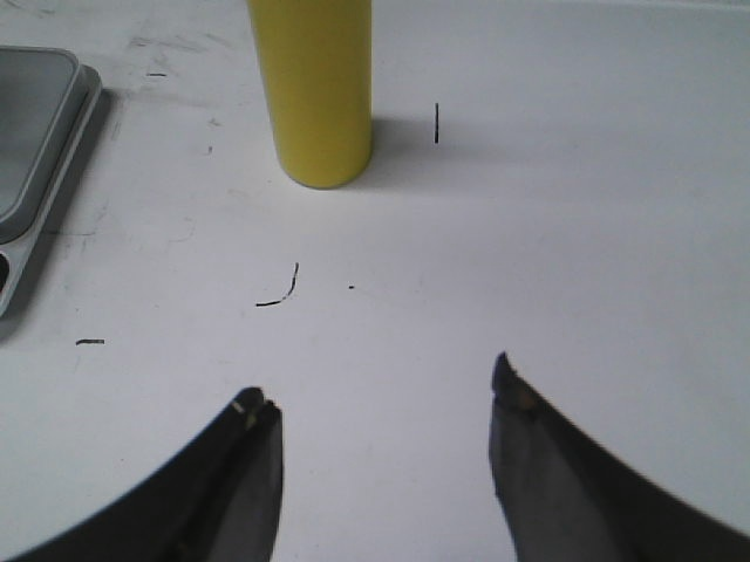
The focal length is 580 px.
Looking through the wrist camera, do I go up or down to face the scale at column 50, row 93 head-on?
I'd say up.
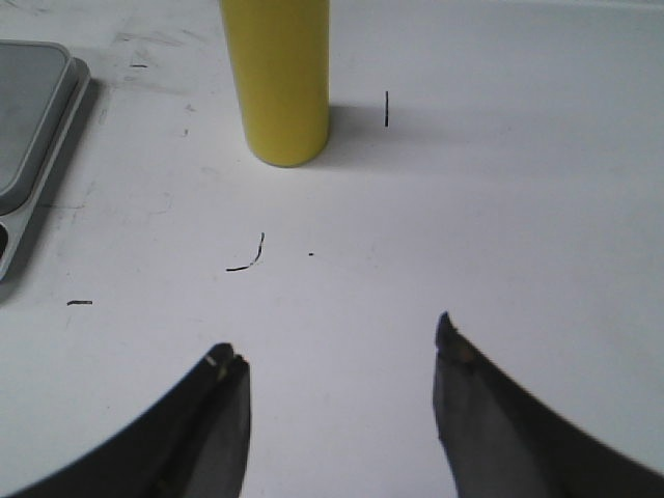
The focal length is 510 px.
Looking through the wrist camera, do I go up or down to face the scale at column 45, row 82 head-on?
I'd say up.
